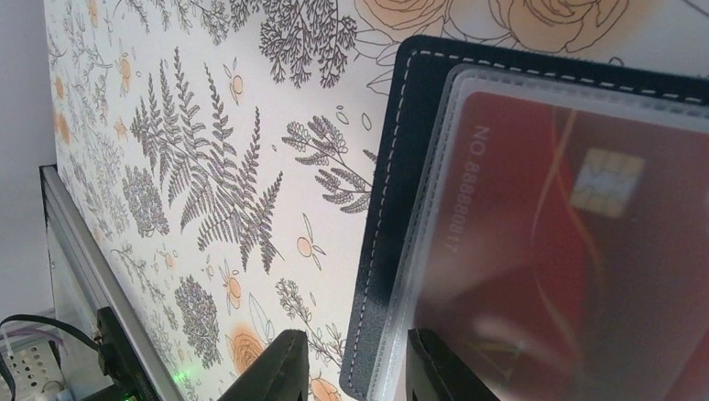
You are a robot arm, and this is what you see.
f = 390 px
The depth of the red card at pixel (587,261) is 2.8 inches.
Looking through the camera, pixel (136,341) is about 13.0 inches away.
Of pixel (261,170) and pixel (553,130), the one nearer the lens is pixel (553,130).
Along the camera's viewing axis, pixel (54,53) is 13.5 inches out.
